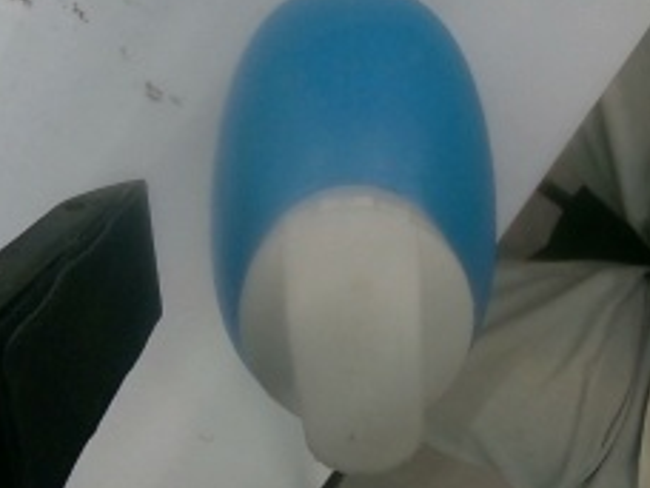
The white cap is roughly 32 millimetres across.
